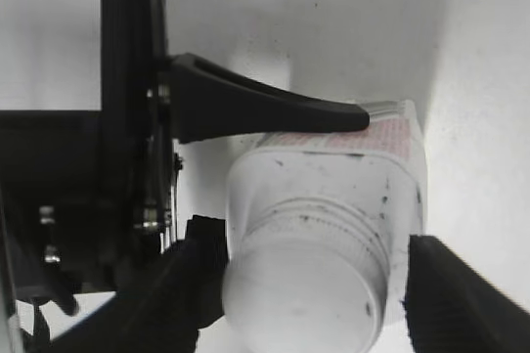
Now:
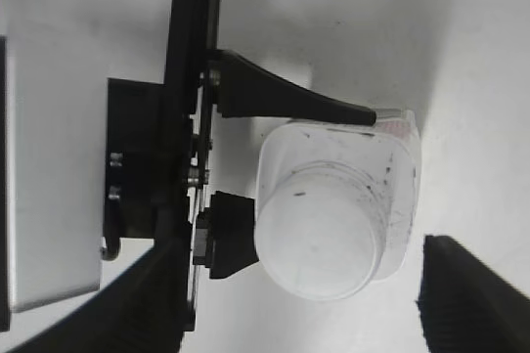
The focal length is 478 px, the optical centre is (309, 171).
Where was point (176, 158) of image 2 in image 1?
[126, 203]
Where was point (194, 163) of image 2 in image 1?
[150, 203]
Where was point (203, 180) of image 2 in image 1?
[163, 222]
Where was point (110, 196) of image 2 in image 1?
[46, 258]
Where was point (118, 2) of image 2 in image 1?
[61, 4]
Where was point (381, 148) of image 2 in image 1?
[374, 171]
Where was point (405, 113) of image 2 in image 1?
[403, 106]
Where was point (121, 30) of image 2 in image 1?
[69, 37]
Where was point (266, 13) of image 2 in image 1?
[230, 1]
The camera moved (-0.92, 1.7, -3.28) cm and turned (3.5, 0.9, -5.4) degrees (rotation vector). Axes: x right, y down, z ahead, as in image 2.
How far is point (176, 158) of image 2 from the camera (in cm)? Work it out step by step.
Same point in image 1: (126, 203)
Lens distortion: small
Corrected for the turn = (126, 203) rotated by (-3.5, -0.9, 5.4) degrees = (113, 215)
Disparity in x = 113 - 176 = -63 px
Pixels from centre = 113 - 309 = -196 px
Depth = (focal length * move right - pixels from centre * move ahead) / disparity = (478 * (-0.92) - (-196) * (-3.28)) / (-63) = (-439.76 - 642.88) / (-63) = -1082.64 / (-63) = 17.2 cm
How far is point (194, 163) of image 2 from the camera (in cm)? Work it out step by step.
Same point in image 1: (150, 203)
Lens distortion: small
Corrected for the turn = (150, 203) rotated by (-3.5, -0.9, 5.4) degrees = (137, 217)
Disparity in x = 137 - 194 = -57 px
Pixels from centre = 137 - 309 = -172 px
Depth = (focal length * move right - pixels from centre * move ahead) / disparity = (478 * (-0.92) - (-172) * (-3.28)) / (-57) = (-439.76 - 564.16) / (-57) = -1003.92 / (-57) = 17.6 cm
